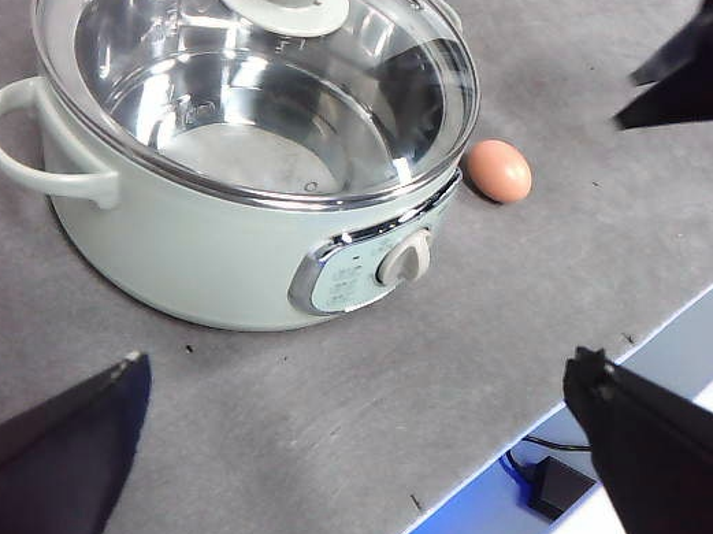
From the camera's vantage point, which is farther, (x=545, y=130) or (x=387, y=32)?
(x=545, y=130)

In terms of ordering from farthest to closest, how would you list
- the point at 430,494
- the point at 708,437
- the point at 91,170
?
the point at 430,494, the point at 91,170, the point at 708,437

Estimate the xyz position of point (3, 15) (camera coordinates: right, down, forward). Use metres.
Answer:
(-0.274, -0.196, 0.481)

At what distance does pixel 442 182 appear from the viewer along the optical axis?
32.9 centimetres

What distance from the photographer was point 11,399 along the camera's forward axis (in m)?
0.33

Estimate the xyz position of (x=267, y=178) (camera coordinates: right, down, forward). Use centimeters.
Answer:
(-6.4, -6.3, 44.4)

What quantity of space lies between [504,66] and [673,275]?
10.49 inches

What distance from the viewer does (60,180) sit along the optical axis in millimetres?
273

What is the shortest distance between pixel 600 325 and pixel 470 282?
0.351 feet

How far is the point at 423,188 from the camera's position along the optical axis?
31.5 centimetres

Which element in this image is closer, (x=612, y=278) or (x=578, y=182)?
(x=612, y=278)

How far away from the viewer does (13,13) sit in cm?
48.6

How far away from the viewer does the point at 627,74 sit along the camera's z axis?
0.69m

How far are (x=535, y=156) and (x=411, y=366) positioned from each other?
26.3 centimetres

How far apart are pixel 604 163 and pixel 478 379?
0.29 metres

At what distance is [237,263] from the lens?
1.004 ft

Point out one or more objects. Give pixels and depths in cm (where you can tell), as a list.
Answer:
- pot (189, 238): 29.7 cm
- egg (500, 169): 49.8 cm
- lid (256, 55)

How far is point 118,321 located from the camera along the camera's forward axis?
371mm
